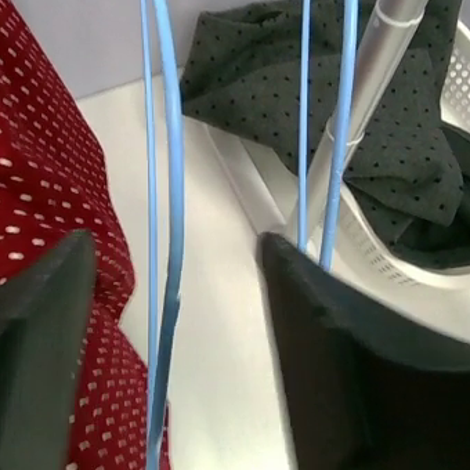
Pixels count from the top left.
Operator: Would a 40 cm advance of the gripper push its fingertips past the spot where they're even with the grey dotted cloth located at (426,181)? Write 1 for yes and 0 for no.
Robot: 1
Operator: Which way do you shift the gripper sideways to narrow the gap between it and the grey dotted cloth located at (426,181)?
Robot: right
